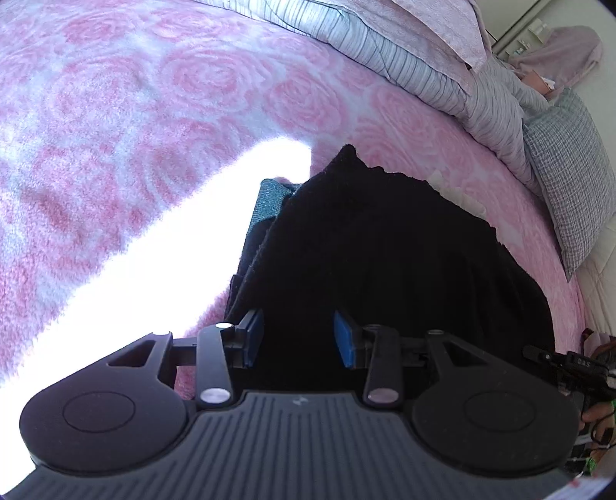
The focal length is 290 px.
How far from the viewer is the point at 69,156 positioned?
165 mm

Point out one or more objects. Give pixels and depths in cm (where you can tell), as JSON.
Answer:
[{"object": "pink rose-patterned blanket", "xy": [134, 115], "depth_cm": 20.5}, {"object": "black garment", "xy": [385, 246]}]

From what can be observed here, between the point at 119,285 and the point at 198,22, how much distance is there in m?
0.37

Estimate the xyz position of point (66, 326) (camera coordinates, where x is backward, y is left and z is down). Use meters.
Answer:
(-0.125, 0.141, 0.049)

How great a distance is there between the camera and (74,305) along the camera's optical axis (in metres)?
0.13

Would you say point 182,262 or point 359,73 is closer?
point 182,262

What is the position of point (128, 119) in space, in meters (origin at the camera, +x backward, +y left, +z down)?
(-0.201, 0.151, -0.111)

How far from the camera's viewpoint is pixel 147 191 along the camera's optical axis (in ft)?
0.61

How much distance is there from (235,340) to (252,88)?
0.922 feet

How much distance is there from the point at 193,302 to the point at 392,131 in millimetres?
333

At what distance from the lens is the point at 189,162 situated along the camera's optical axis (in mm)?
214

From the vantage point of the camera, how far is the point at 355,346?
0.312 ft

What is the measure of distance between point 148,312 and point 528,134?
2.464ft

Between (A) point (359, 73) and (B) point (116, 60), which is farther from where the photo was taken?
(A) point (359, 73)

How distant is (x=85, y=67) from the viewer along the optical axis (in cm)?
19.8

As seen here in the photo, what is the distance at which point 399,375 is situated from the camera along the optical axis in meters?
0.07

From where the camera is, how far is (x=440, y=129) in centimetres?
44.0

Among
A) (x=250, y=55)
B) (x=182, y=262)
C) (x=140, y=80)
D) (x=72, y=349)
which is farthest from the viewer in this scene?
(x=250, y=55)
